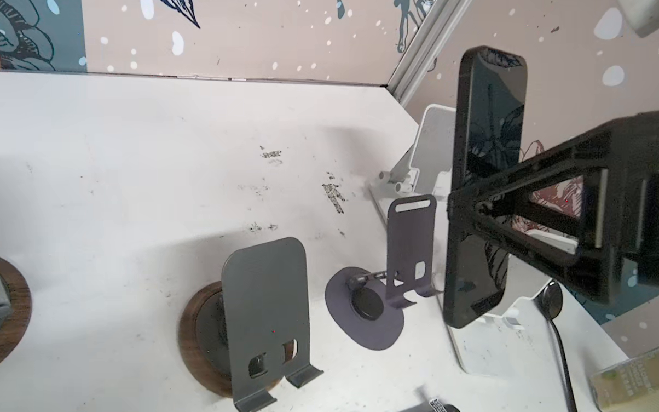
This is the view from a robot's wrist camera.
Let me know the depth of the spot at (x=642, y=244). Round it.
approx. 0.15m

Need to know if the spot at (x=154, y=141) is further from the camera than the phone at (x=491, y=110).
yes

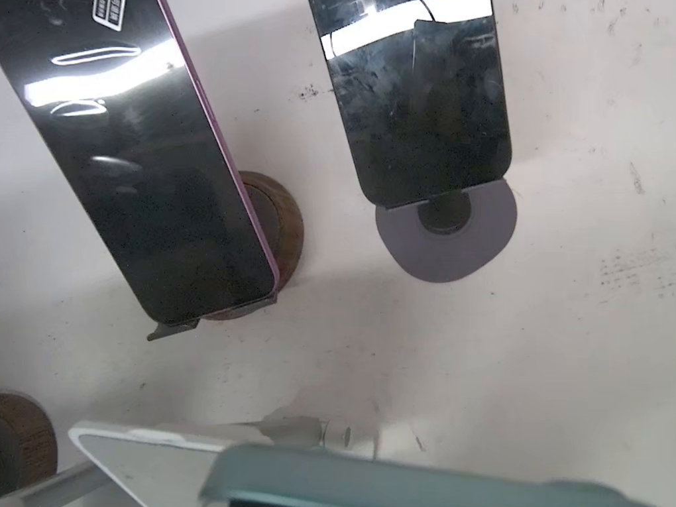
Let me know the depth of the spot at (x=379, y=83). Round it.
approx. 0.20m

Need to know if the teal phone at (x=423, y=494) is further from the camera than the spot at (x=69, y=42).
no

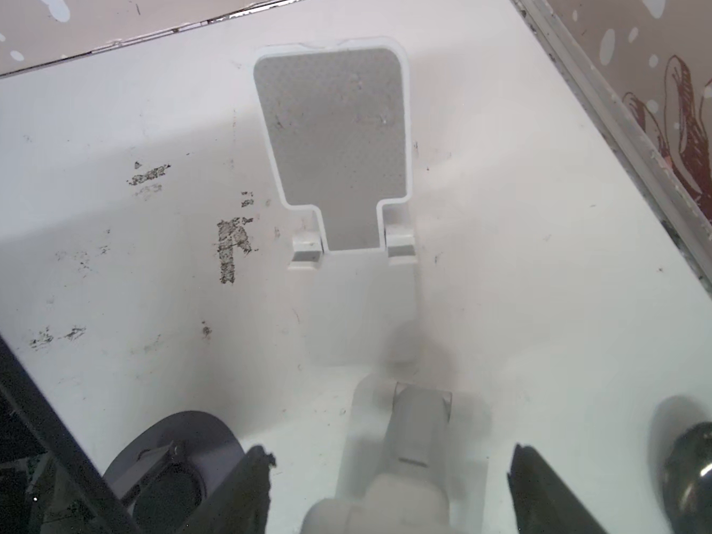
Let me know the depth of the empty white phone stand at (x=338, y=132). Round it.
approx. 0.16m

Need to know if the spoon at (x=705, y=471) is further from the camera than the spot at (x=607, y=337).
no

